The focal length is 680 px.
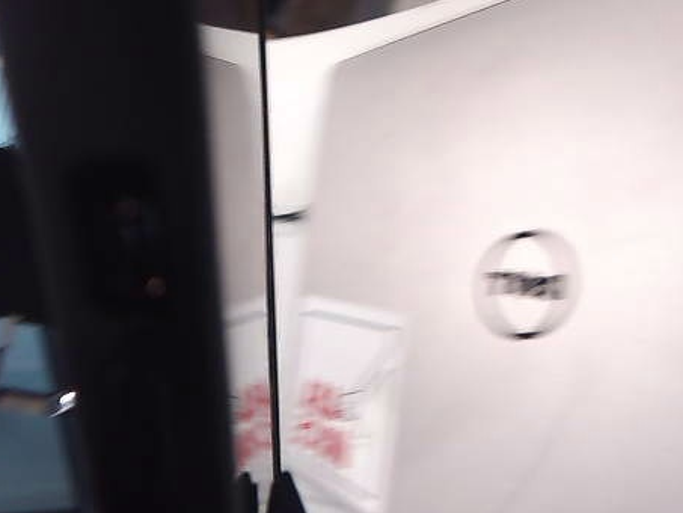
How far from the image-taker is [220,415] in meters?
0.067

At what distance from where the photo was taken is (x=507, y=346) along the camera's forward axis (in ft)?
0.865

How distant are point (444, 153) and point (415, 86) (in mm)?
43

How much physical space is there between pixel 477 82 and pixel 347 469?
0.626 feet

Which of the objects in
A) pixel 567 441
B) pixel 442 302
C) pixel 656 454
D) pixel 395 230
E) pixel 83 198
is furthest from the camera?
pixel 395 230

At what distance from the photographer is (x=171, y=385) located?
66mm

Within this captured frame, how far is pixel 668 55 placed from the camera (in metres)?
0.223

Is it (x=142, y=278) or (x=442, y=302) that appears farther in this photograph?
(x=442, y=302)

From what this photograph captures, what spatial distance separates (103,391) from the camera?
0.064m

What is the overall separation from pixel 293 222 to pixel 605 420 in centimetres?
25.8

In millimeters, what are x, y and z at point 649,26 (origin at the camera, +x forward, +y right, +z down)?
(230, 101, -76)

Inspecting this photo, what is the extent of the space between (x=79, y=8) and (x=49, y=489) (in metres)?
2.937

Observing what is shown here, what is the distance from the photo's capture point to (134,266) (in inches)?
2.42

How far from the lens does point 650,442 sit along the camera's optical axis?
215mm

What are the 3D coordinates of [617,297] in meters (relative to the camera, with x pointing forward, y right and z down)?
(0.229, 0.089, 0.013)

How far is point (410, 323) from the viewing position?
31.0 cm

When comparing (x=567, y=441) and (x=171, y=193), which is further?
(x=567, y=441)

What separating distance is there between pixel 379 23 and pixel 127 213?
0.357 m

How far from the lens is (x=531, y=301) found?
0.256 m

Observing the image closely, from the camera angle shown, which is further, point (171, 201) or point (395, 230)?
point (395, 230)

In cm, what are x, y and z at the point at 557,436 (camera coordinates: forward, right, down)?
(24.2, 7.4, 6.2)

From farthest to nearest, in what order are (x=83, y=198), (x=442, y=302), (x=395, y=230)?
(x=395, y=230) > (x=442, y=302) > (x=83, y=198)

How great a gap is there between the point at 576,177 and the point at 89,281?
21.6cm
